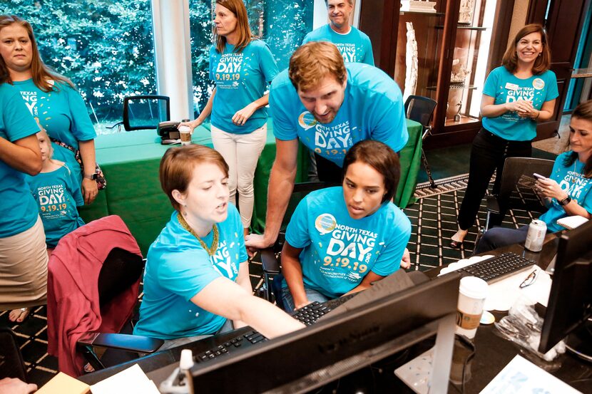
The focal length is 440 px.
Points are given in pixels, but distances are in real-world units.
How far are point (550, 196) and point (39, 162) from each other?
237 cm

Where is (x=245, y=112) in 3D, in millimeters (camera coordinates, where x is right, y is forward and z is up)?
(-321, 2816, 542)

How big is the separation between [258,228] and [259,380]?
105 inches

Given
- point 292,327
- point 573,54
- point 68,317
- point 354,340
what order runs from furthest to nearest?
point 573,54
point 68,317
point 292,327
point 354,340

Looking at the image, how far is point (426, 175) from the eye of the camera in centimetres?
476

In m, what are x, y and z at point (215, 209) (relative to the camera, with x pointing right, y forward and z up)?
(-0.26, 1.43, -0.04)

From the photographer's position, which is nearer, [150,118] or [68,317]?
[68,317]

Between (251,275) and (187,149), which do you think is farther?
(251,275)

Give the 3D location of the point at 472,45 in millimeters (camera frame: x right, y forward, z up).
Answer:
(2212, 5527, 1904)

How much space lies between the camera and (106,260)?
5.00 feet

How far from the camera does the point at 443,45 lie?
5.03 meters

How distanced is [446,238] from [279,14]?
2740 mm

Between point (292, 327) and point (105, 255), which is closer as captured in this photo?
point (292, 327)

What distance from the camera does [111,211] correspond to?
273cm

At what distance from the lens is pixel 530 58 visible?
2.84 metres

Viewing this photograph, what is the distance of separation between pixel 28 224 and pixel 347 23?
96.3 inches

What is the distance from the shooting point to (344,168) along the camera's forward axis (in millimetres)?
1740

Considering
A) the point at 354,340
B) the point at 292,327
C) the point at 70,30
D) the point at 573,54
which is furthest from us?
the point at 573,54

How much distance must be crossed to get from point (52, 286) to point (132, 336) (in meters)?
0.29

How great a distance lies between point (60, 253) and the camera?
4.52 ft

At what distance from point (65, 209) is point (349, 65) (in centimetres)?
162

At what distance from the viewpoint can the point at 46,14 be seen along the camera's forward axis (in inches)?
141

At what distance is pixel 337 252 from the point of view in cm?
174
